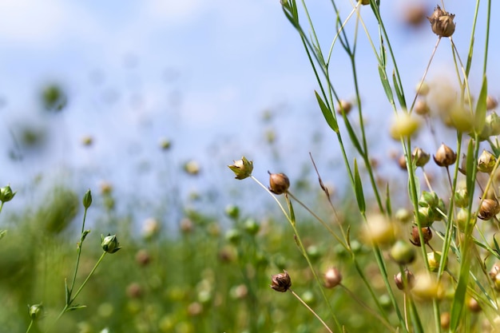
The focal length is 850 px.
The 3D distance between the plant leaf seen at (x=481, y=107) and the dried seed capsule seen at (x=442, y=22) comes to 4 cm.
